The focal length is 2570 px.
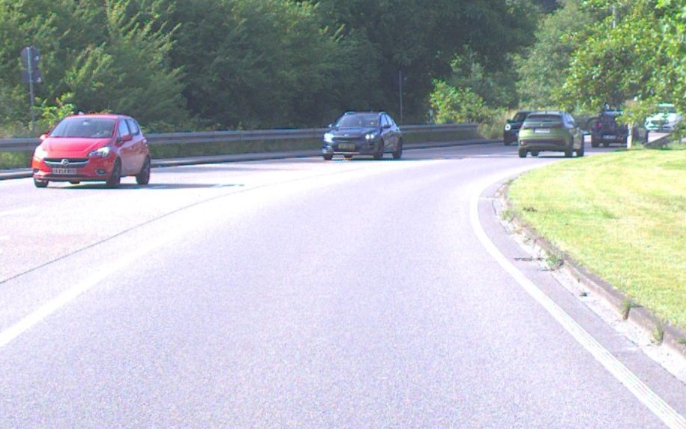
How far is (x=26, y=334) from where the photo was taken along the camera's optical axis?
17.6 m

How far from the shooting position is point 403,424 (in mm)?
12775

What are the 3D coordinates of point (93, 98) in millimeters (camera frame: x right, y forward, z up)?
(-7198, 74022, 3321)

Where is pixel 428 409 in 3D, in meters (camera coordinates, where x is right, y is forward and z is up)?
(0.44, 13.33, -1.00)

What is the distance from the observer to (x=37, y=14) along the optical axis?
75820 millimetres

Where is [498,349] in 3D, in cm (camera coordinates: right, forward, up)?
(101, 1673, -87)

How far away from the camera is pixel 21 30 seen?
74.6 meters

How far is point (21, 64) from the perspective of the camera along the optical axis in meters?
74.2

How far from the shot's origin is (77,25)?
77.3 meters

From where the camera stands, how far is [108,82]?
247 feet

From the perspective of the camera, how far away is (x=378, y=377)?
15121mm

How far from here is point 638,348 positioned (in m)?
16.8
